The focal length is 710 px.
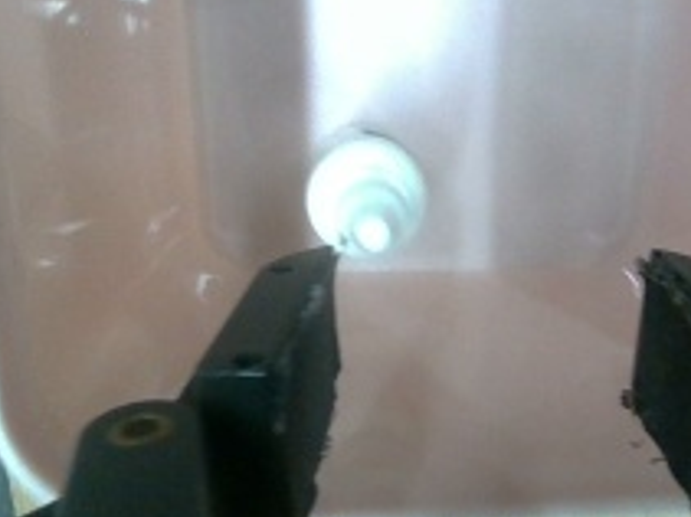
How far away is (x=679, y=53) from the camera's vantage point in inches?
8.22

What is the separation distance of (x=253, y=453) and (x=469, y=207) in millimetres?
164

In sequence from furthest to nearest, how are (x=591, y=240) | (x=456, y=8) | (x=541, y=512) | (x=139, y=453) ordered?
(x=591, y=240), (x=456, y=8), (x=541, y=512), (x=139, y=453)

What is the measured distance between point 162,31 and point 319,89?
0.047 m

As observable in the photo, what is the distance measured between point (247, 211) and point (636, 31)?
13.2 centimetres

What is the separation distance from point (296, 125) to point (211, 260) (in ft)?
0.167

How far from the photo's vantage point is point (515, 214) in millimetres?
227

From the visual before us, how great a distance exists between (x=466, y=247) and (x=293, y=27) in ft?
0.283

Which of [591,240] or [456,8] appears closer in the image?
[456,8]

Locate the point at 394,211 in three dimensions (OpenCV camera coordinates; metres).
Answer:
(0.016, -0.015, 0.226)

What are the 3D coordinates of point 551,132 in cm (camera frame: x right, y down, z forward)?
(6.5, -4.0, 21.9)

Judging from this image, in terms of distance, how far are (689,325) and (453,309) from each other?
0.141m

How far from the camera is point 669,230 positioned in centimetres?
22.7

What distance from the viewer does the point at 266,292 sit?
0.305 feet

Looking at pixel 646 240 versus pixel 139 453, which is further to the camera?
pixel 646 240

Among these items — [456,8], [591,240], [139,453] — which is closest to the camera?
[139,453]

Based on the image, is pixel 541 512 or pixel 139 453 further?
pixel 541 512

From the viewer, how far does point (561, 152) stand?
0.221 meters

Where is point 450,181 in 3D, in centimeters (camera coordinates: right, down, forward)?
(3.4, -2.4, 22.4)

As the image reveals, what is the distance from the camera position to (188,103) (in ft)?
0.713

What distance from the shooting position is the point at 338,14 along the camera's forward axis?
0.210 m

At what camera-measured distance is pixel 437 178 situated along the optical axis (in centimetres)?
22.4

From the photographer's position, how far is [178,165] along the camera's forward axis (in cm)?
21.8
